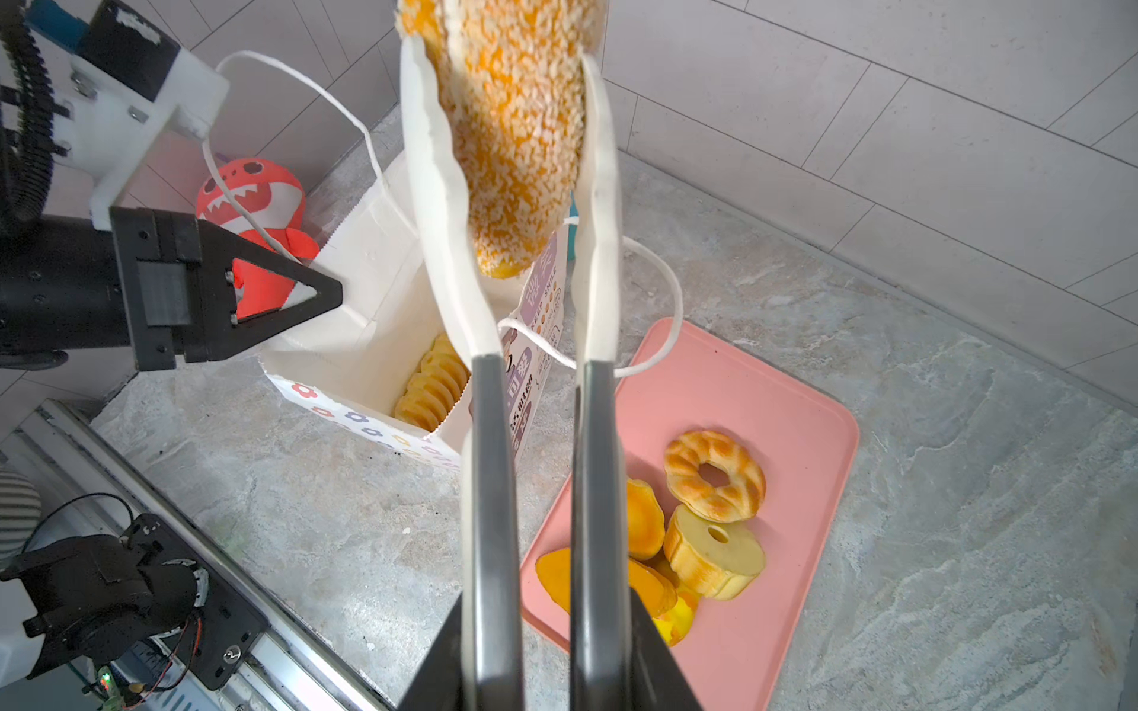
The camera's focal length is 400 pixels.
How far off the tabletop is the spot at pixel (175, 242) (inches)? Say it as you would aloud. Thirteen inches
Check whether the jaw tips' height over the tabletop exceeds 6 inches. Yep
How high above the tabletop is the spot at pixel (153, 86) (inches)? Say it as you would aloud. Fourteen inches
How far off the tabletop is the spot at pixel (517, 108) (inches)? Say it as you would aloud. Sixteen inches
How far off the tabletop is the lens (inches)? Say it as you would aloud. Nineteen inches
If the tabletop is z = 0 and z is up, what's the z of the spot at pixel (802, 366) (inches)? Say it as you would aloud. Zero inches
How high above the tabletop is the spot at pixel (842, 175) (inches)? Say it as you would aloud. Three inches
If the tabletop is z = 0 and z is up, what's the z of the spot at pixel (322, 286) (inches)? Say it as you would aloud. Ten inches
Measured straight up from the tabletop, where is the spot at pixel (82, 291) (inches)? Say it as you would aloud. Thirteen inches
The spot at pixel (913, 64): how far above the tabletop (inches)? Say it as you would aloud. Eight inches
